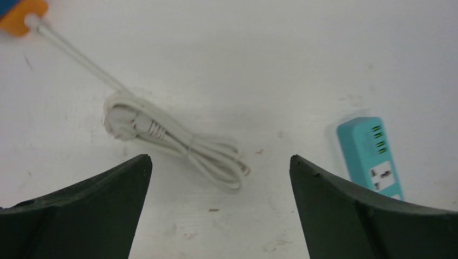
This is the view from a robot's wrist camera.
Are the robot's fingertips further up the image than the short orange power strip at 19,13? No.
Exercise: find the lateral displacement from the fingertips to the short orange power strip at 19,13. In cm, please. Close to 19.6cm left.
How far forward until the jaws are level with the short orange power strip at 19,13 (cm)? 14.5cm forward.
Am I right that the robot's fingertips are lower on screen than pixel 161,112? Yes.
